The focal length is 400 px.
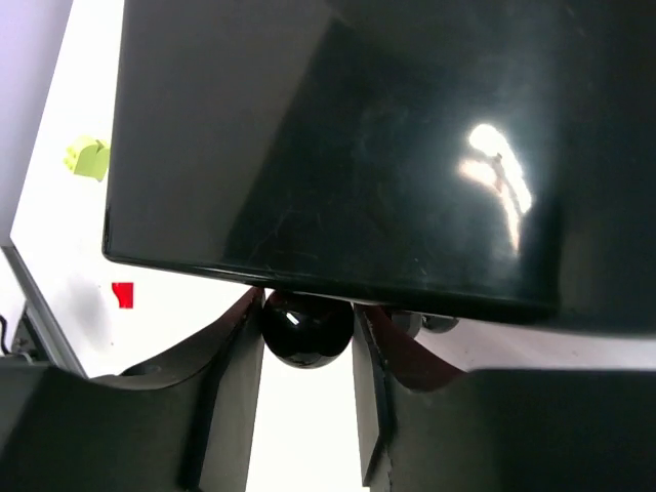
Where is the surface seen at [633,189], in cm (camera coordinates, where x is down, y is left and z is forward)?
(-1.0, -4.8, 6.2)

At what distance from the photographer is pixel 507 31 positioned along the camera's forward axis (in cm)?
7.1

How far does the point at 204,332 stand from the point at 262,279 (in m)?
0.02

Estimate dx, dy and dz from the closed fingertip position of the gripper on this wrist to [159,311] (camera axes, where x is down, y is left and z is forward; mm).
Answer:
(49, 181, 295)

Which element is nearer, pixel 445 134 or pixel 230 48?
pixel 445 134

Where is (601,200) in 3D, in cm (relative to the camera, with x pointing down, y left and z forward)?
(-0.8, -4.4, 6.4)

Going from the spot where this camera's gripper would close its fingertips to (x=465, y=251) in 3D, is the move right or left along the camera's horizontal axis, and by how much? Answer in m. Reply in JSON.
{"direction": "right", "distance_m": 0.032}

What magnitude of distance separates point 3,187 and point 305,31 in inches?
33.72

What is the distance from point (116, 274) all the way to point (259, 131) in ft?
1.55

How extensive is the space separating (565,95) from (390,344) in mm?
59

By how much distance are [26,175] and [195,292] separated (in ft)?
1.85

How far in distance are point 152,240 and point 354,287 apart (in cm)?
7.7

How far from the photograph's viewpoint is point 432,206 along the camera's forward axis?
7.8 centimetres

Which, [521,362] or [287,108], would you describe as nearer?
[287,108]

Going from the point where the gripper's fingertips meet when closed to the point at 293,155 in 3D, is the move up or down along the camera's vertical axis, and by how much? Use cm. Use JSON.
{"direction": "up", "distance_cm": 4.0}

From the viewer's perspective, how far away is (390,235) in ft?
0.27

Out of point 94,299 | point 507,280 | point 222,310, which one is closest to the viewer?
point 507,280

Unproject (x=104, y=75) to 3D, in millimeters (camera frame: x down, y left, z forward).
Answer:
(-246, 312, 552)

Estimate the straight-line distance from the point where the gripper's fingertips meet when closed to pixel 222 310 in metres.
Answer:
0.26

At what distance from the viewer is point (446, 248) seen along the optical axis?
7.6cm

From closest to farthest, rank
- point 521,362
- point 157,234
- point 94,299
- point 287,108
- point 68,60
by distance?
point 287,108
point 157,234
point 521,362
point 94,299
point 68,60

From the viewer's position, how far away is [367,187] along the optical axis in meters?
0.09

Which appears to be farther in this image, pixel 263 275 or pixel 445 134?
pixel 263 275

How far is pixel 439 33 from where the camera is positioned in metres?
0.08

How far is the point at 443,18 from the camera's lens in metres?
0.08

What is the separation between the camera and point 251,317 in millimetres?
115

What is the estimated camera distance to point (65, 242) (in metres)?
0.59
